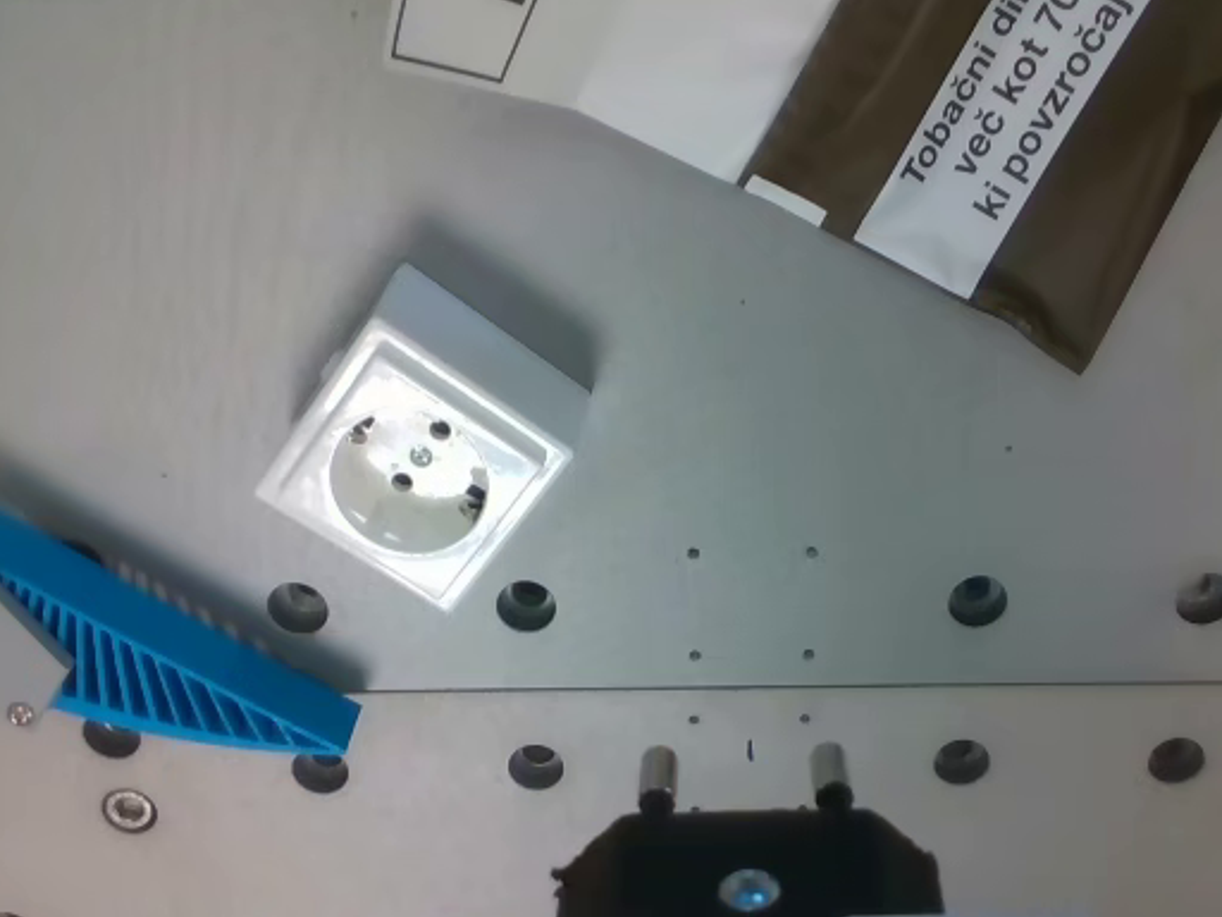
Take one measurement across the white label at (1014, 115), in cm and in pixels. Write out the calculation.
Real span ≈ 3.3 cm
Endpoints: (947, 75), (1060, 143)
Span in the image = √((1060 − 947)² + (143 − 75)²) = 132 px
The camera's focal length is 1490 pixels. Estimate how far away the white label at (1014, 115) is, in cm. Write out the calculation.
Depth = focal length × real span / span in the image = 1490 × 3.3 / 132 = 37.2 cm
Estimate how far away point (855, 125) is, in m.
0.378
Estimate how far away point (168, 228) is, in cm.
39.2
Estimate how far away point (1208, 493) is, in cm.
43.3
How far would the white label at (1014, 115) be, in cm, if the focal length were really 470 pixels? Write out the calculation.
Depth = focal length × real span / span in the image = 470 × 3.3 / 132 = 11.8 cm
